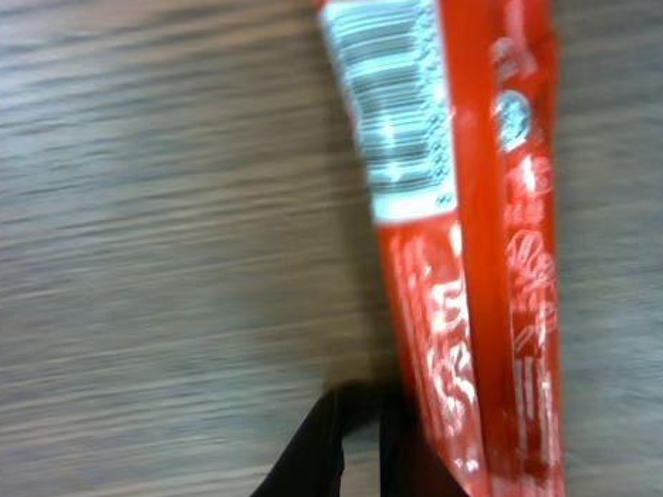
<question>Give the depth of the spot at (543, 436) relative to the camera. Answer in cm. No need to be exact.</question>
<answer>Around 9 centimetres</answer>
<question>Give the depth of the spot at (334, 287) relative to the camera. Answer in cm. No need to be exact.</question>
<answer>Around 9 centimetres</answer>
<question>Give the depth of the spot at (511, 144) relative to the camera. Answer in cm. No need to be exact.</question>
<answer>Around 7 centimetres</answer>
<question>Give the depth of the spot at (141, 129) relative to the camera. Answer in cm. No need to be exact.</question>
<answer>Around 8 centimetres</answer>
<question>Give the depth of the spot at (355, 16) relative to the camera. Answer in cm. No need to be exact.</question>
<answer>Around 7 centimetres</answer>
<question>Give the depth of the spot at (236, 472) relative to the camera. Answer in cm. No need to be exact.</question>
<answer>Around 10 centimetres</answer>
